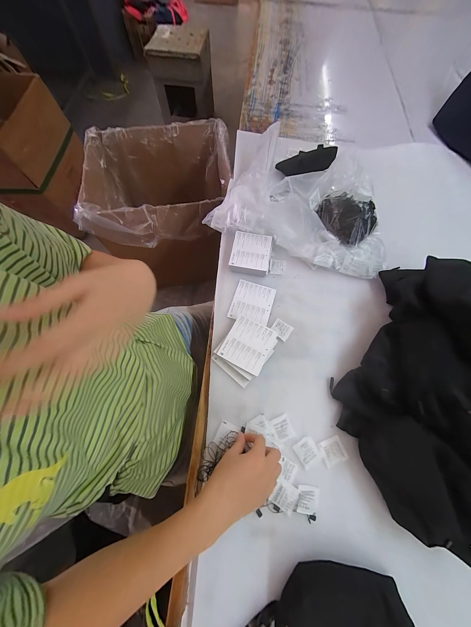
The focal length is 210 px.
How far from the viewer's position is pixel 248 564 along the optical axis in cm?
31.5

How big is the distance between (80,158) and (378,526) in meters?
1.96

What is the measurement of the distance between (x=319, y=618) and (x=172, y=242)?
1328 millimetres

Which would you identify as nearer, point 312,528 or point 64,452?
point 64,452

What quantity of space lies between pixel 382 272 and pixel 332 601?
0.58 metres

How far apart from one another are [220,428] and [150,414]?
0.422 feet

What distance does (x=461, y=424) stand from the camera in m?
0.31

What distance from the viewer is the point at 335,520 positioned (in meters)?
0.34

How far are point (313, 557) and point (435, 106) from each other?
188.0 cm

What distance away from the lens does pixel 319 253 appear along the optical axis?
1.578 ft

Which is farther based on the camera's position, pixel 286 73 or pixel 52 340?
pixel 286 73

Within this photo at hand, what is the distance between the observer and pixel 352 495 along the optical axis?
14.10 inches

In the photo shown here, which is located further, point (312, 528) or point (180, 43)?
point (180, 43)

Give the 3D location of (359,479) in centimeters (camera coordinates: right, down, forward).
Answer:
(21.9, 29.2, 36.4)

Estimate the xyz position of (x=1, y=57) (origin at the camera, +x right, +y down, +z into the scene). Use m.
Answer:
(-1.691, -1.847, 1.492)

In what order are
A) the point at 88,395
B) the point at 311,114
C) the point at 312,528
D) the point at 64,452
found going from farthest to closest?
the point at 311,114 > the point at 312,528 > the point at 88,395 > the point at 64,452

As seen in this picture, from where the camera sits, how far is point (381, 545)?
334 millimetres

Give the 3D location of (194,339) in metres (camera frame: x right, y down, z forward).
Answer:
(-0.101, 0.065, 0.517)

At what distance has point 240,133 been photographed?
0.71m

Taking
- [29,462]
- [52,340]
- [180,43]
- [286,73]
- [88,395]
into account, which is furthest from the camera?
[180,43]

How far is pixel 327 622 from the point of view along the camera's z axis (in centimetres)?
28.1

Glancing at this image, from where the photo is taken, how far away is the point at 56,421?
0.688ft

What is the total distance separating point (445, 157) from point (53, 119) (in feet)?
5.61
